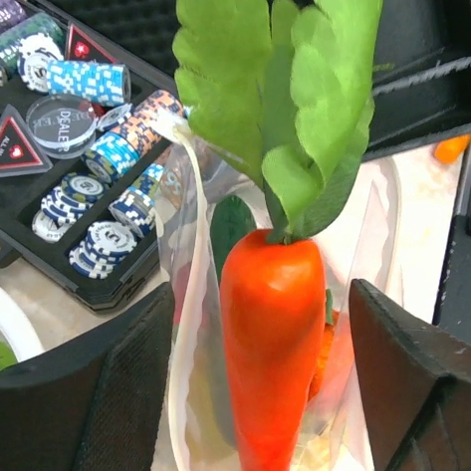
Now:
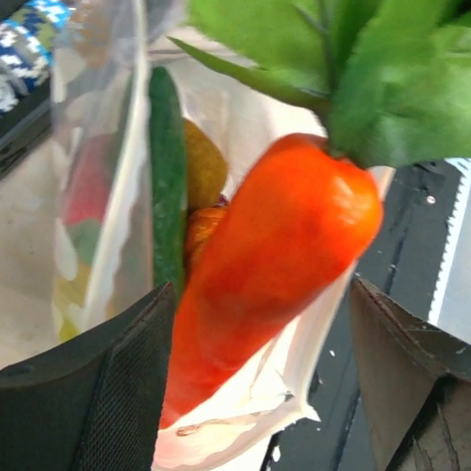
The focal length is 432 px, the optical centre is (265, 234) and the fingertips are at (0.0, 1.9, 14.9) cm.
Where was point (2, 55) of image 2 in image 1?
[126, 212]
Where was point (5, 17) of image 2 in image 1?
[128, 185]
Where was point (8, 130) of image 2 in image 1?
[131, 265]
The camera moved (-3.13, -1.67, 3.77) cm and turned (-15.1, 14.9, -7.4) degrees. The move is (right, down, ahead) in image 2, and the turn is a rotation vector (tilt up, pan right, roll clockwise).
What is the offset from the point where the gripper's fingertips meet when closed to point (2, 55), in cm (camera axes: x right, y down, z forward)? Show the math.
Match in image 1: (126, 212)
Lens distortion: small, but the point shifts too little to triangulate reliably
Estimated depth ≈ 25.1 cm
Right of the camera ≈ -15.5 cm
Down from the camera ≈ -10.5 cm
From the fingertips = (right, down, depth) − fingertips = (-15.5, -10.5, 25.1) − (0.0, 1.9, 14.9) = (-15.5, -12.4, 10.2) cm
Between the fingers? no
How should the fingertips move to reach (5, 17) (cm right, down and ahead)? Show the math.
Match in image 1: (128, 185)
Lens distortion: too large to triangulate
Estimated depth ≈ 26.5 cm
Right of the camera ≈ -16.2 cm
Down from the camera ≈ -13.5 cm
From the fingertips = (right, down, depth) − fingertips = (-16.2, -13.5, 26.5) − (0.0, 1.9, 14.9) = (-16.2, -15.4, 11.6) cm
Between the fingers? no
